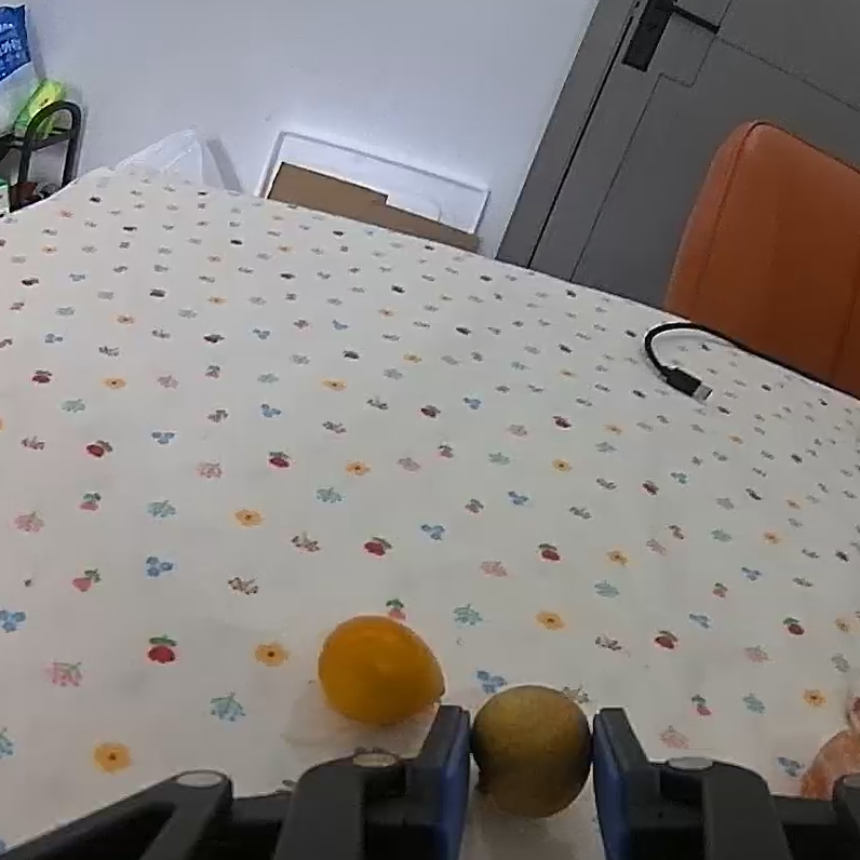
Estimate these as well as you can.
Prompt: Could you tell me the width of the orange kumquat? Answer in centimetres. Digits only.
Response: 2.6

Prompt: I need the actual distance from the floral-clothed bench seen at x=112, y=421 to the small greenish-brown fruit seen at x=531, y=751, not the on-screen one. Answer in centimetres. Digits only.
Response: 17.6

